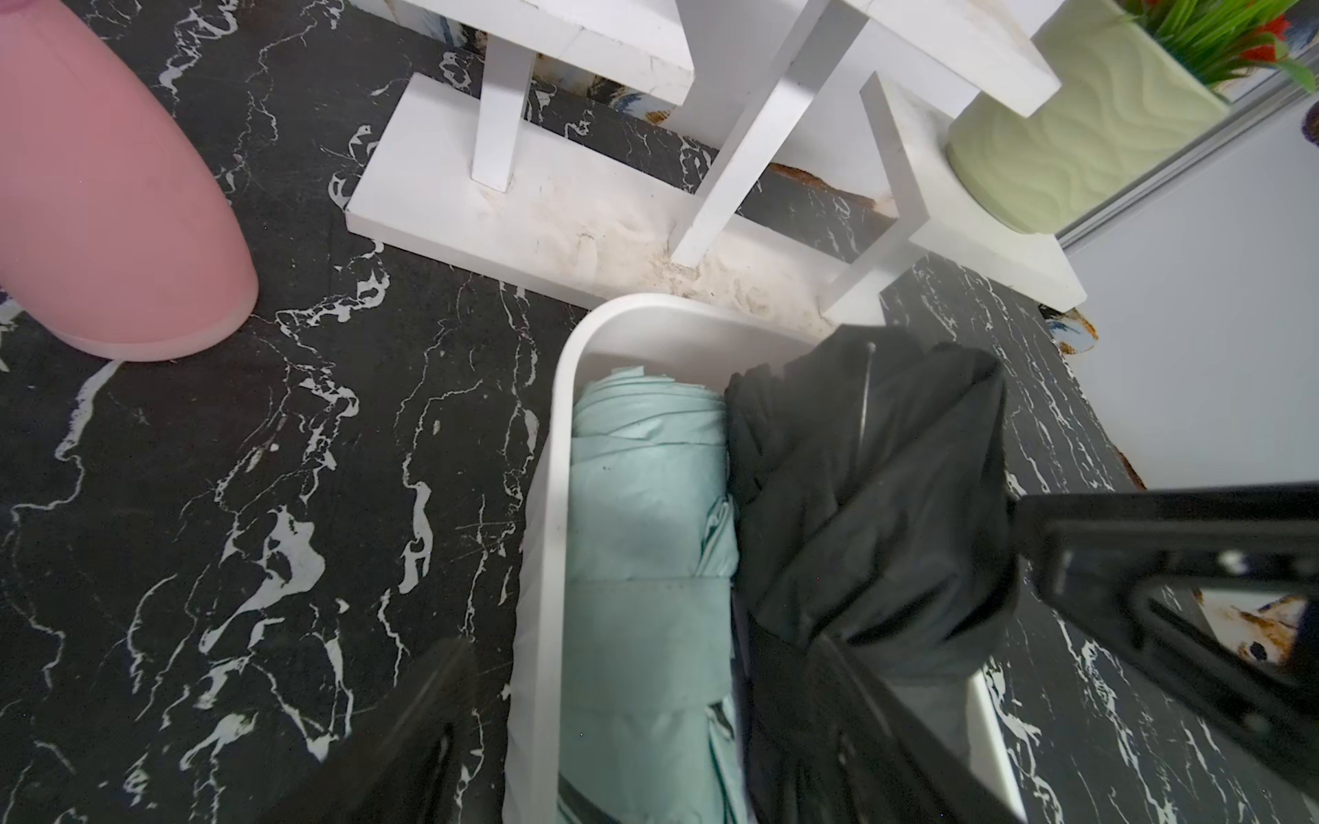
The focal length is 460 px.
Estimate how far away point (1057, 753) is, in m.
0.343
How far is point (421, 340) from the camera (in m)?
0.279
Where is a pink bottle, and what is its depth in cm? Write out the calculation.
Location: (126, 261)
Edge pixels: (128, 69), (128, 359)
Size in pixels = 359 - 69 = 290 px
Real size ≈ 11.4 cm
Depth = focal length × real size / size in pixels = 460 × 11.4 / 290 = 18.1 cm
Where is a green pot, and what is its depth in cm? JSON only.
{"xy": [1046, 164], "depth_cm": 26.5}
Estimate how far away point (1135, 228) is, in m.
0.639
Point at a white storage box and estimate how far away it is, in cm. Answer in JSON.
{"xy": [693, 341], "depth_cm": 19.8}
